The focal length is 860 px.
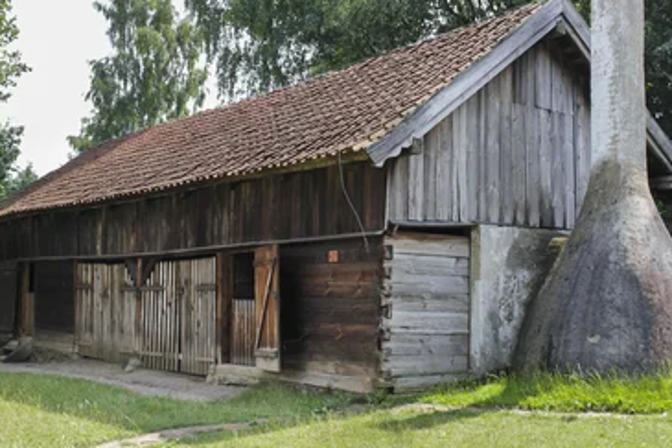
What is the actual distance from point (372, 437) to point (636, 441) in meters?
2.80

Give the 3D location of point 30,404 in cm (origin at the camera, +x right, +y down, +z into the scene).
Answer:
(-458, 271, 1331)

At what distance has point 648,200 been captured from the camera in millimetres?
12152

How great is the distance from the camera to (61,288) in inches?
884

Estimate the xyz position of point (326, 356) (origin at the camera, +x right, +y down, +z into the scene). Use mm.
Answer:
(-136, 2087, 13605)

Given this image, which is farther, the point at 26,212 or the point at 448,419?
the point at 26,212

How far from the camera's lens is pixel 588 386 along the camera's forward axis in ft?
35.5

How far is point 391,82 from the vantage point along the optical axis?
15.0 m

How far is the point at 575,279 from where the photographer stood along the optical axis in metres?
11.8

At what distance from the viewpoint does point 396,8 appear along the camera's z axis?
2735cm

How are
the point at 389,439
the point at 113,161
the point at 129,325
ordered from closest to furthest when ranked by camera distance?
1. the point at 389,439
2. the point at 129,325
3. the point at 113,161

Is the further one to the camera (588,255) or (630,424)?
(588,255)

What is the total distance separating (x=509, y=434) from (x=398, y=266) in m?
3.88

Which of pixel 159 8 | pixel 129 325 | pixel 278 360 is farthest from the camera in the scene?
pixel 159 8

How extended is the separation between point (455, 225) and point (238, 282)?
492cm

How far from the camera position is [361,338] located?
1290cm

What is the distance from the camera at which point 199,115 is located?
22859mm

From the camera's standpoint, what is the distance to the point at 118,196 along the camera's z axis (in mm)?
17626

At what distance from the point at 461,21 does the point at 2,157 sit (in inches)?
740

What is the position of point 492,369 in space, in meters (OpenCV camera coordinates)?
(2.47, 2.29, 13.44)

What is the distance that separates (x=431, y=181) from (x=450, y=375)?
297cm

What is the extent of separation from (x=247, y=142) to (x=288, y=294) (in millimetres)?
3254

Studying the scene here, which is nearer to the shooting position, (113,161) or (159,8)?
(113,161)
